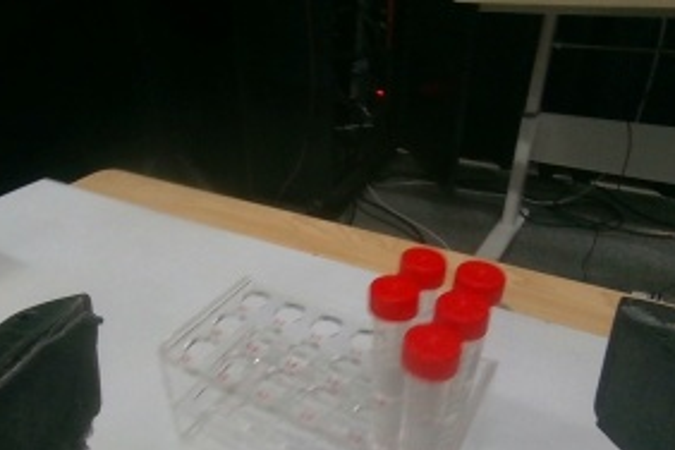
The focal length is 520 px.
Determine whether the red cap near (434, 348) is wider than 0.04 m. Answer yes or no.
no
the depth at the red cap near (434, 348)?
182 mm
